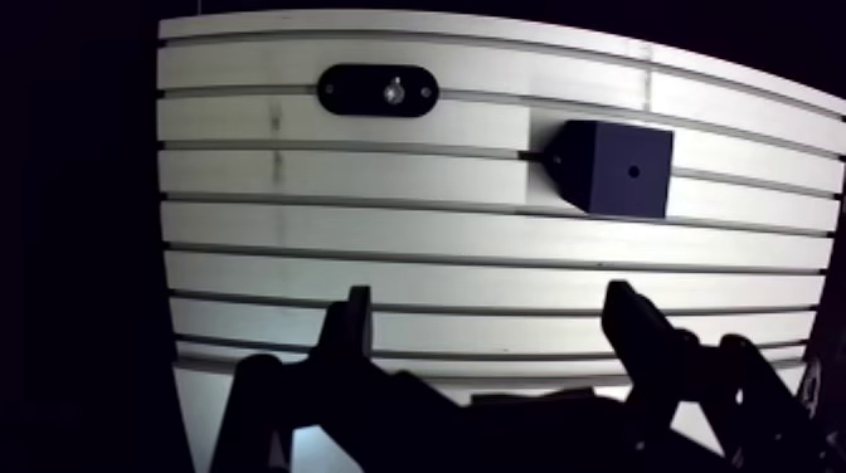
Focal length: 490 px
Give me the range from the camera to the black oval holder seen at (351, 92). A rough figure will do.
40 cm

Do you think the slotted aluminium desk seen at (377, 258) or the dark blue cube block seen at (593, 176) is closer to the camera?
the dark blue cube block

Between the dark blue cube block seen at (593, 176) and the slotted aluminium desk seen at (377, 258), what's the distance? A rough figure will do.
21 cm

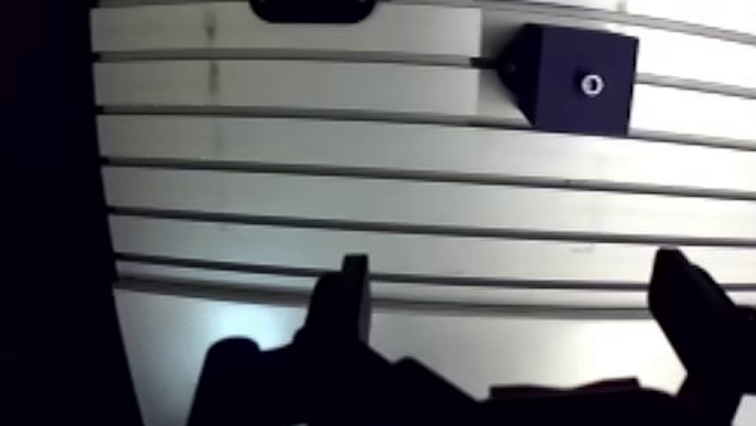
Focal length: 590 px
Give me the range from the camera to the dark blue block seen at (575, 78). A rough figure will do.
40 cm

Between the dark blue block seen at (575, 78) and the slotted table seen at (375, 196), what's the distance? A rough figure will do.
20 cm

